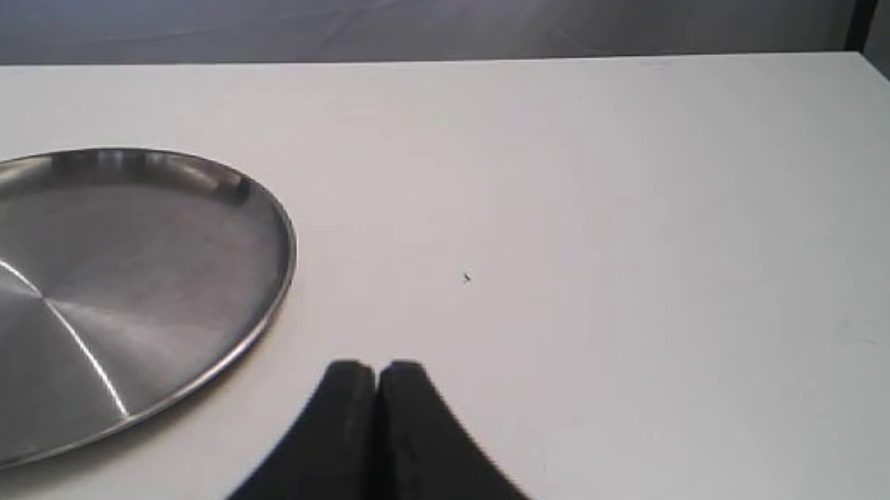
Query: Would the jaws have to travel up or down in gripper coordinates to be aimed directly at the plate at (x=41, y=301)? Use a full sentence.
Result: In the gripper's own frame, pointing straight at the plate at (x=41, y=301) requires the gripper to move down.
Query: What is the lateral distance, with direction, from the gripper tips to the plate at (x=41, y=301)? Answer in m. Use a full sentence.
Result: In the left-right direction, the plate at (x=41, y=301) is displaced from the claw by 0.155 m left.
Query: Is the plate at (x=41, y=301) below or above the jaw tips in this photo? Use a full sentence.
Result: The plate at (x=41, y=301) appears above the jaw tips in the photo.
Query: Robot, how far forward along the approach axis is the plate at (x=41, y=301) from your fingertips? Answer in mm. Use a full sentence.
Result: Ignoring sideways offset, the plate at (x=41, y=301) is ahead of the fingertips along the approach axis by 274 mm.
